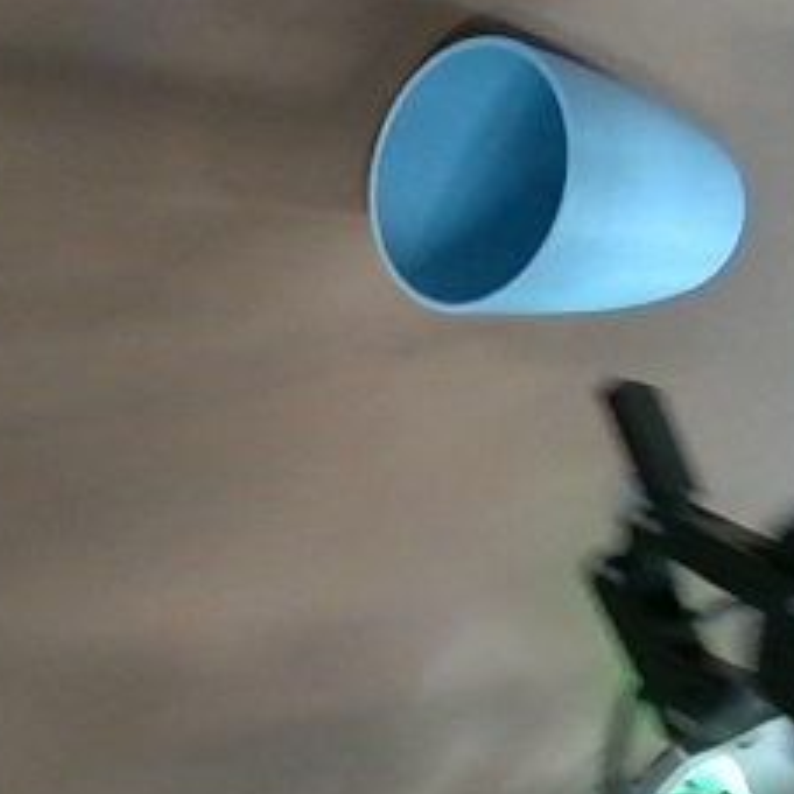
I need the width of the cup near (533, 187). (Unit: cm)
7.4 cm.
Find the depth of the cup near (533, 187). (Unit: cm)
41.5 cm.
